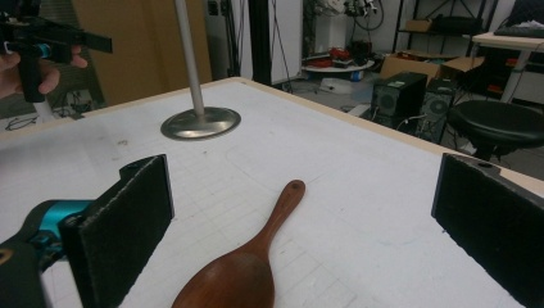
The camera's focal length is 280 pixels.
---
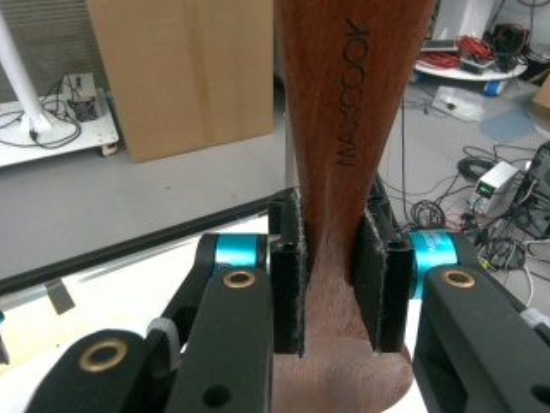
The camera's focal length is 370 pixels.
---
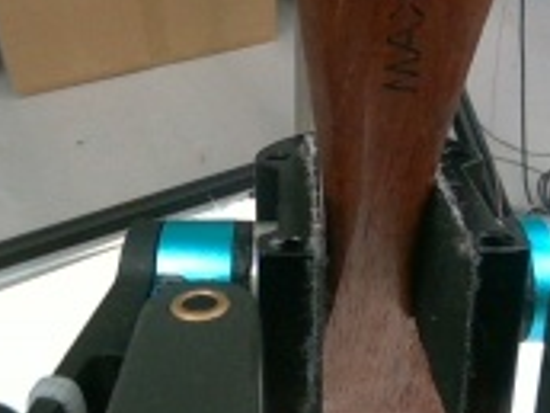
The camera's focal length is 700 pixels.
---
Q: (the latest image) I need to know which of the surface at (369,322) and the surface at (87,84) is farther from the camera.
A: The surface at (87,84).
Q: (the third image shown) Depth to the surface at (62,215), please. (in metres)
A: 1.43 m.
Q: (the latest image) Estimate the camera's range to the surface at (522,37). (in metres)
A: 2.00 m.
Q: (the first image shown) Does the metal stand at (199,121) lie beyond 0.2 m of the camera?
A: Yep.
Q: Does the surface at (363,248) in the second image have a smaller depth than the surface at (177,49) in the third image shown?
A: Yep.
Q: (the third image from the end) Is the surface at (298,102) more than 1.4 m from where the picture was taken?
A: Nope.
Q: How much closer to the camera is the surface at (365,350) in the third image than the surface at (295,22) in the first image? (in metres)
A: 2.35 m.
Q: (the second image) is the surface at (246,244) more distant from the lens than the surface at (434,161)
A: Nope.
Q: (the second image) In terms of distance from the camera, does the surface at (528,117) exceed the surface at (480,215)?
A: Yep.
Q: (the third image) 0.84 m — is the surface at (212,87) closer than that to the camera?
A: Nope.
